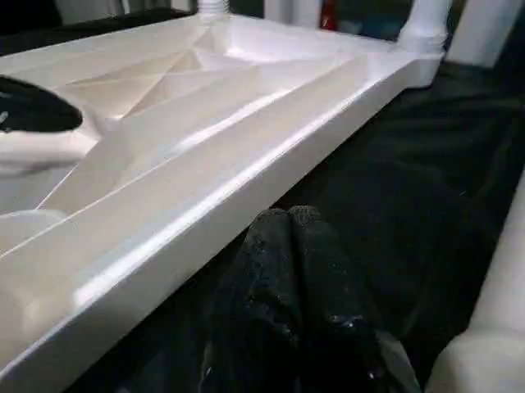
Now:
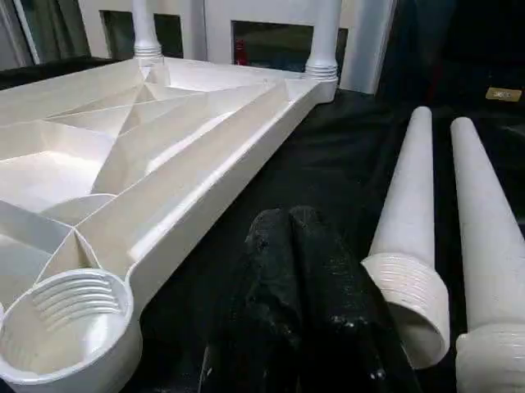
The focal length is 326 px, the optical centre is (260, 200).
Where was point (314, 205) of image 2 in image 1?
[394, 223]
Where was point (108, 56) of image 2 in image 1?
[187, 8]
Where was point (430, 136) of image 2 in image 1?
out of view
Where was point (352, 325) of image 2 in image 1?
on the gripper
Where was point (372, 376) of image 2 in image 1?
on the gripper
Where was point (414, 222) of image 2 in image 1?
out of view
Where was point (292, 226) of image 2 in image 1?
on the gripper
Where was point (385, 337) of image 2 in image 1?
on the gripper
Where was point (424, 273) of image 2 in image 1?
out of view
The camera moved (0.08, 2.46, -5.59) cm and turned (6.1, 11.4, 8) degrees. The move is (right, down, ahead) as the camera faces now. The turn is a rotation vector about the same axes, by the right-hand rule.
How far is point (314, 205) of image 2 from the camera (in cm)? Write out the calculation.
In image 1: (394, 223)
Lens distortion: small
Corrected for the turn = (394, 223) rotated by (-6.1, -11.4, -8) degrees = (328, 242)
Disparity in y = 242 - 205 = 37 px
Pixels from centre = 242 - 200 = 42 px
Depth = (focal length * move down - pixels from centre * move ahead) / disparity = (326 * 2.46 - 42 * (-5.59)) / 37 = (801.96 - (-234.78)) / 37 = 1036.74 / 37 = 28.0 cm
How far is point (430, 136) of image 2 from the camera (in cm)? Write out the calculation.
In image 1: out of view, so can't triangulate
Depth by eye: about 33.7 cm
